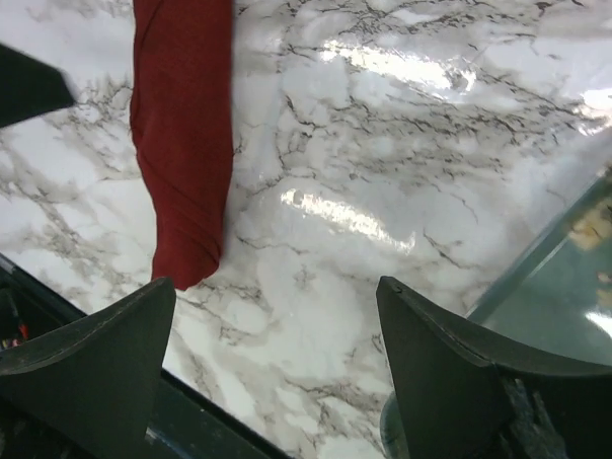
For the fingertips to be even with the cloth at (x=180, y=111), the arm must advance 0.130 metres.
With respect to the gripper tips, the lateral displacement of the cloth at (x=180, y=111) is 0.059 metres left.
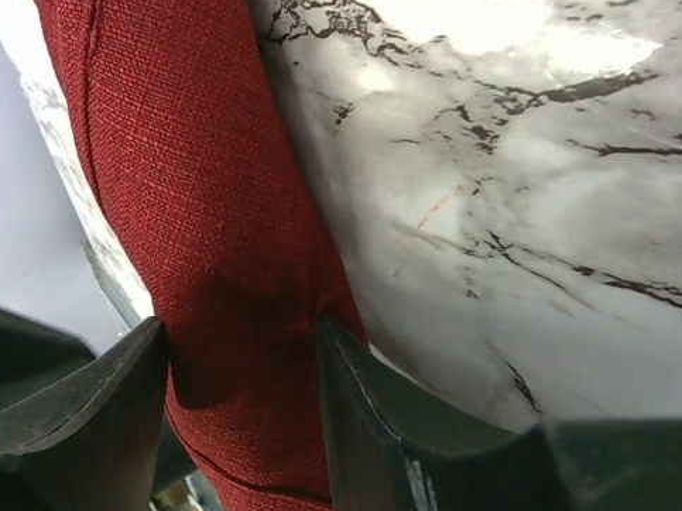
For the fingertips to be even with the cloth at (x=189, y=161), the arm must advance 0.011 metres.
With respect to the gripper tips, the lateral displacement of the cloth at (x=189, y=161) is 0.010 metres left.
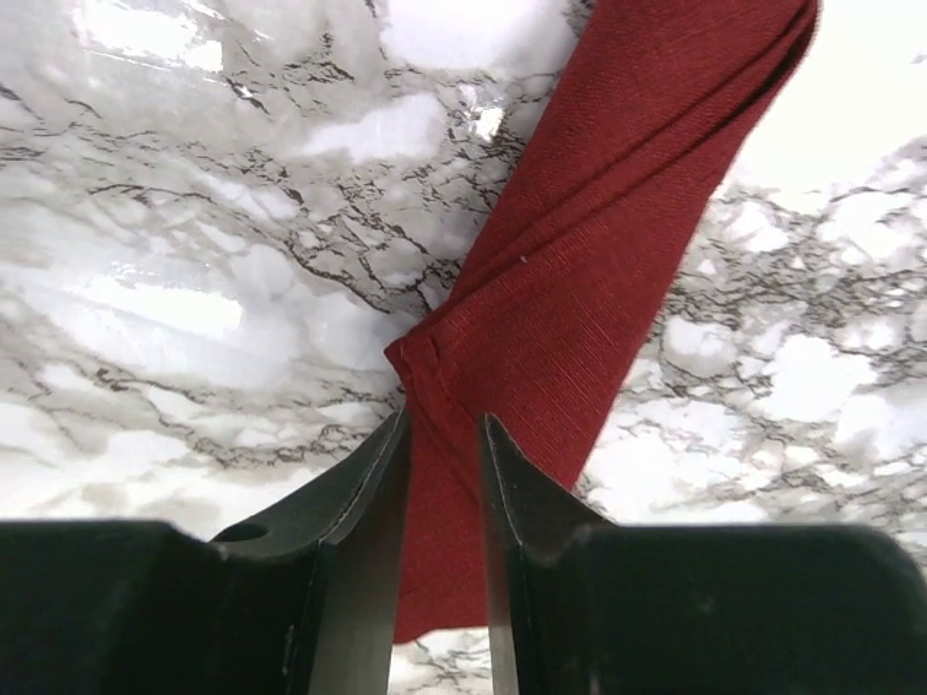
For the fingertips to be even with the cloth at (x=536, y=336), the arm must advance 0.037 metres.
With respect to the gripper tips, the lateral displacement of the cloth at (x=536, y=336) is 0.028 metres right.
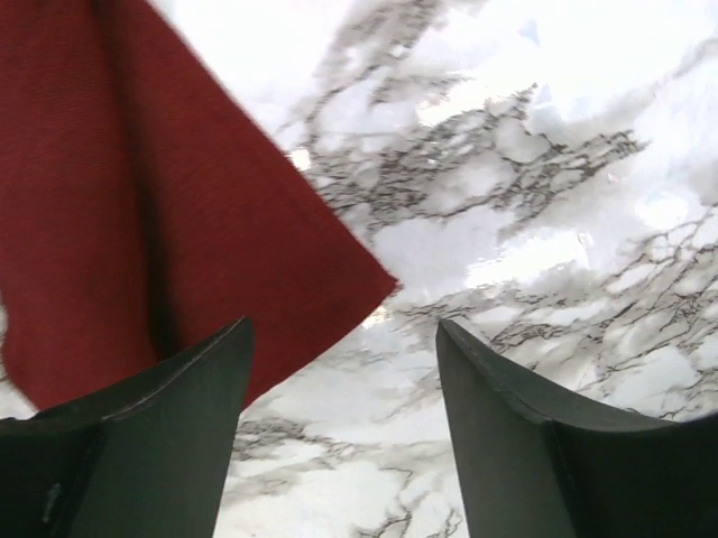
For the fingertips to be even with the cloth at (x=158, y=223), the arm must advance 0.058 metres.
With respect to the gripper tips, the lateral displacement of the cloth at (x=158, y=223) is 0.082 metres left.
